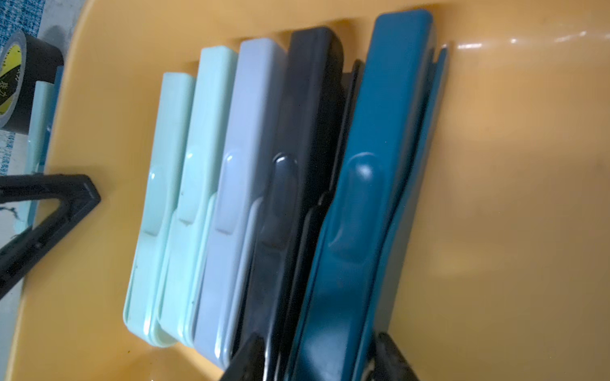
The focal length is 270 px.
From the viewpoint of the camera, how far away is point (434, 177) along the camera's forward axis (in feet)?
0.35

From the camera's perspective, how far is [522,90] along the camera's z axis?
9.3cm

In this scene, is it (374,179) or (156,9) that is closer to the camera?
(374,179)

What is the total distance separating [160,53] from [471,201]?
6.62 inches

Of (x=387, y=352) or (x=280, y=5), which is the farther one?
(x=280, y=5)

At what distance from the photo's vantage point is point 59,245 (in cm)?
15.0

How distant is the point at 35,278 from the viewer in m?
0.14

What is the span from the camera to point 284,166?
0.11m

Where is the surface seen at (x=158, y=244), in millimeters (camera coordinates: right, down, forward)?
(-76, 27, 145)

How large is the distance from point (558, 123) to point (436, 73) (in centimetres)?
4.4

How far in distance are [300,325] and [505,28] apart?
119 mm

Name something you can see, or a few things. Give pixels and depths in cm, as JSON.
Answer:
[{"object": "black pliers", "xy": [308, 127], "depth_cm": 10.3}, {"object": "teal pliers", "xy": [364, 209], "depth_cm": 8.7}]

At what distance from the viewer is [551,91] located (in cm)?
8.9

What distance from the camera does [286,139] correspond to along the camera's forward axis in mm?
107

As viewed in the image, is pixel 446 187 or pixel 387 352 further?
pixel 446 187

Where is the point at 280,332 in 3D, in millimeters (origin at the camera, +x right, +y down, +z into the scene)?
(-9, 49, 99)

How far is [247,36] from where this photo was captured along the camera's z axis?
0.14 meters

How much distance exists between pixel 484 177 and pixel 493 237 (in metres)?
0.02
